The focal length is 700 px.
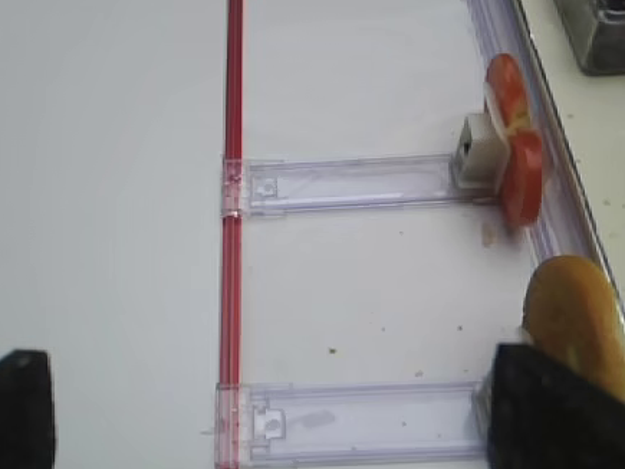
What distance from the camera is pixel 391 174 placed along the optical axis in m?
0.409

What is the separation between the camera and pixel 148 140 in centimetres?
42.7

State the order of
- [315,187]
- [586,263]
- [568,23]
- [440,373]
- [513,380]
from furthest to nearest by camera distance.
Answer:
1. [568,23]
2. [315,187]
3. [440,373]
4. [586,263]
5. [513,380]

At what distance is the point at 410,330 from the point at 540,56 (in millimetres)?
211

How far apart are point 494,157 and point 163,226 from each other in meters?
0.183

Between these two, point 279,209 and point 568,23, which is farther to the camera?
point 568,23

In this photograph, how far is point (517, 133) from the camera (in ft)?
1.152

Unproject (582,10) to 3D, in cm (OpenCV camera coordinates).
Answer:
(16.4, -13.6, 44.4)

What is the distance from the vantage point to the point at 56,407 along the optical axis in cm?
33.6

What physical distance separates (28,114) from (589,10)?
1.150ft

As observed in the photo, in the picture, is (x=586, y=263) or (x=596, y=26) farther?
(x=596, y=26)

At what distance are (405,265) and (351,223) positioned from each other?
39 millimetres

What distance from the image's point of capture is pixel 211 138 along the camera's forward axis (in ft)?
1.400

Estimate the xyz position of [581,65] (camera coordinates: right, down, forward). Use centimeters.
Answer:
(16.5, -10.4, 44.9)

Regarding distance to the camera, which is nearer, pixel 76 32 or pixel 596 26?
pixel 596 26

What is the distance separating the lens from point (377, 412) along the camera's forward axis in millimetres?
334

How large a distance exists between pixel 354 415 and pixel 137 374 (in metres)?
0.108

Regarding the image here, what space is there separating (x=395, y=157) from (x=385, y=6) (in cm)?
13.2

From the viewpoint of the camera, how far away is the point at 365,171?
411mm

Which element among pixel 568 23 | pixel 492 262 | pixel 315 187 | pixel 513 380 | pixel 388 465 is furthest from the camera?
pixel 568 23

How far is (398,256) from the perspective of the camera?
380 millimetres

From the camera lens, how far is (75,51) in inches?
18.59

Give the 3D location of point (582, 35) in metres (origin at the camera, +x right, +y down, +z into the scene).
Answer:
(0.164, -0.121, 0.444)
